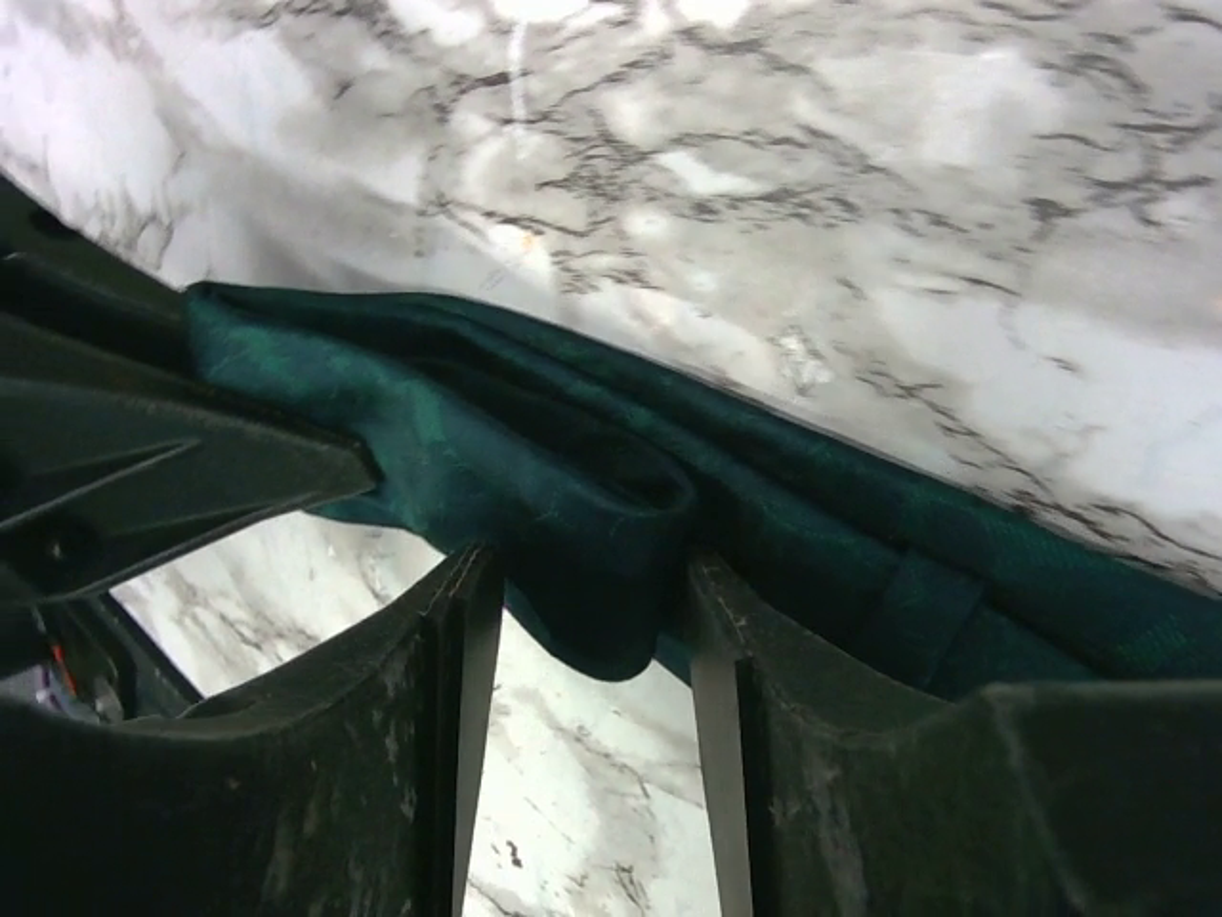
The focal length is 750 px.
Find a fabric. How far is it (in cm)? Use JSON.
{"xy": [537, 440], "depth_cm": 15.2}
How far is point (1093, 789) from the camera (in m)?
0.031
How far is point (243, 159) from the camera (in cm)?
21.2
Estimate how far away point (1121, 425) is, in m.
0.106
